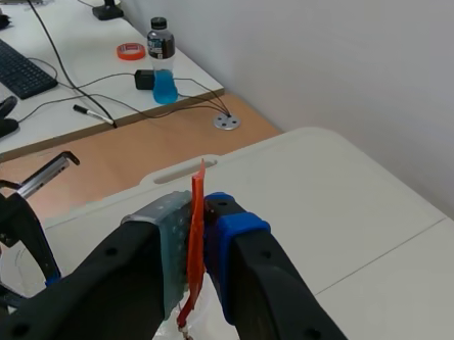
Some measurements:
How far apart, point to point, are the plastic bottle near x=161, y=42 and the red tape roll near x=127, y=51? 37 centimetres
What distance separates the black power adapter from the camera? 114 centimetres
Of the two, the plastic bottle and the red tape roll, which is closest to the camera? the plastic bottle
